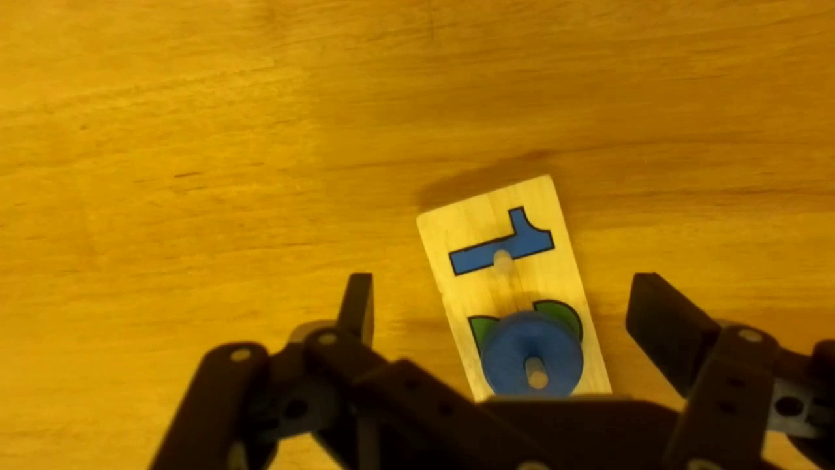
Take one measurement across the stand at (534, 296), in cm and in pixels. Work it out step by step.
Actual span ≈ 5.5 cm
Edges: (448, 323), (582, 282)
Span in the image = √((582 − 448)² + (323 − 282)²) = 140 px
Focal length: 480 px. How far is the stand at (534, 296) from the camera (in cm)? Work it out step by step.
Depth = focal length × actual span / span in the image = 480 × 5.5 / 140 = 18.9 cm
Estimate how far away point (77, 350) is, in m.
0.23
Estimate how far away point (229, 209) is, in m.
0.20
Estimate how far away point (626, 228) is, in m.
0.19
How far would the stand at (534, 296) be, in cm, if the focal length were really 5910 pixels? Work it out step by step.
Depth = focal length × actual span / span in the image = 5910 × 5.5 / 140 = 232.2 cm
